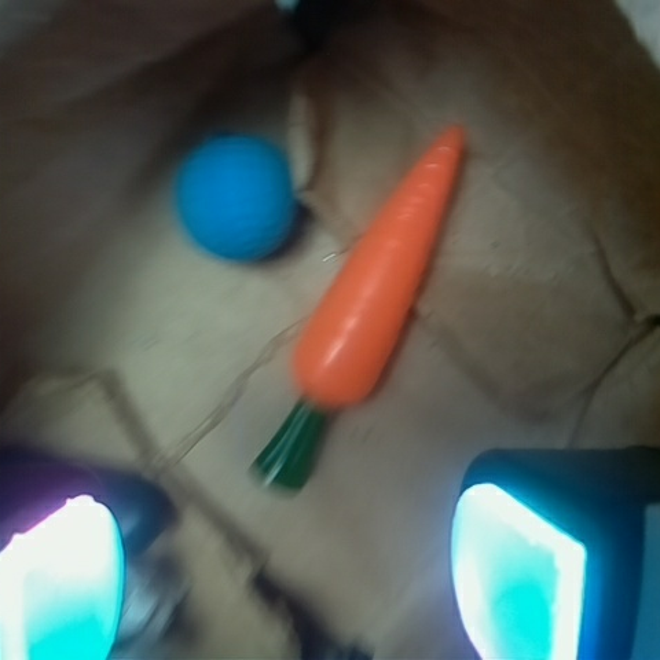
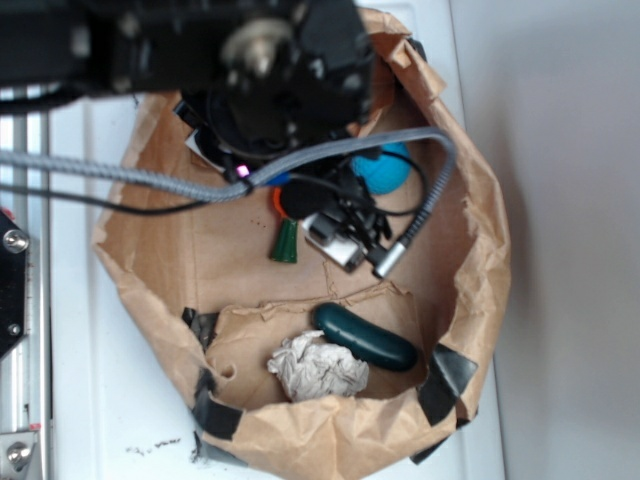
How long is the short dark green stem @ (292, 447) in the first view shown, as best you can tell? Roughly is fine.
around 3 cm

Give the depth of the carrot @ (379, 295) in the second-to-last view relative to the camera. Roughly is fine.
About 14 cm.

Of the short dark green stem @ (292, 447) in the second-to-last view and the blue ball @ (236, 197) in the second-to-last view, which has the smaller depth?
The blue ball, by the look of it.

